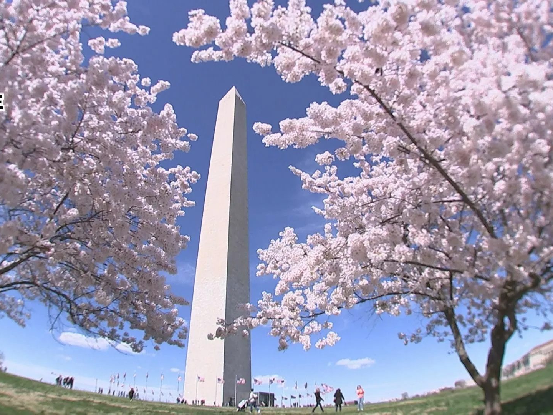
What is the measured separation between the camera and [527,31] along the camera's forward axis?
187 inches

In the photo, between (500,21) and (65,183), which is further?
(65,183)

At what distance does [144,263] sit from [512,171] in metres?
6.16

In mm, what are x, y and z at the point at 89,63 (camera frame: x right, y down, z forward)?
(-2525, -1947, 5837)

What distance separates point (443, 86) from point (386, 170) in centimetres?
291

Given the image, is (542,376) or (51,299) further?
(51,299)

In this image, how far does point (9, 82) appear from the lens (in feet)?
15.6

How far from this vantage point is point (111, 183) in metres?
6.72

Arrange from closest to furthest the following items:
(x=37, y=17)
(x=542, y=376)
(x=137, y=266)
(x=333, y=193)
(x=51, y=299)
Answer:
(x=542, y=376)
(x=37, y=17)
(x=51, y=299)
(x=137, y=266)
(x=333, y=193)

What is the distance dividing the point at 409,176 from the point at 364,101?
4.08ft

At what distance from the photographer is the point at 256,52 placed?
522 centimetres

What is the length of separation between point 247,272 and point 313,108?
484 inches

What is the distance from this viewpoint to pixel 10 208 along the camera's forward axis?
5.16 metres

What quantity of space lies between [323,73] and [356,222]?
295 centimetres

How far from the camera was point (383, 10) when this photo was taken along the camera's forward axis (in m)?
5.55

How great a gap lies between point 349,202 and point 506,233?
3463mm

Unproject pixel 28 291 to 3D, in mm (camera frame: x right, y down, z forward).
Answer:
(-3684, 1245, 6369)

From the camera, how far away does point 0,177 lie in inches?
182

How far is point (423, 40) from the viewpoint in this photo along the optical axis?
5.35 metres

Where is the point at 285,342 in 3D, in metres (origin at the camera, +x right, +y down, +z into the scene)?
(0.18, 2.71, 8.85)

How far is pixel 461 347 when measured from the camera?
18.9 ft

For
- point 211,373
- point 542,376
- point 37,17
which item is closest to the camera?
point 542,376

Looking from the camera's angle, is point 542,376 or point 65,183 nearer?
point 542,376
